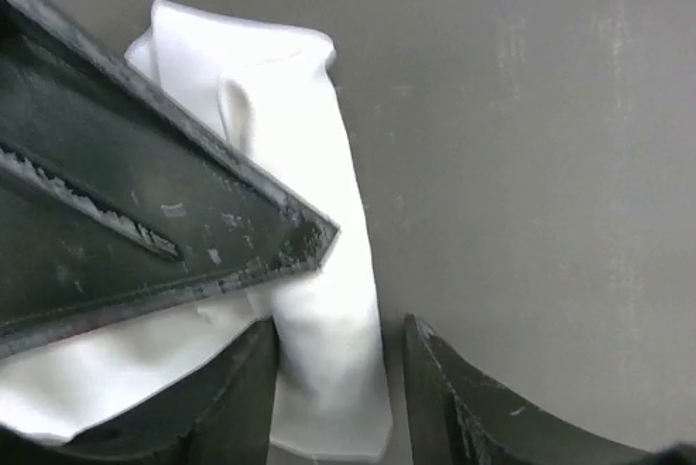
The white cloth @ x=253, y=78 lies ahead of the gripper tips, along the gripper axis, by 4 centimeters.
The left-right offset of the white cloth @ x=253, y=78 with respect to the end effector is 2 centimeters to the left.
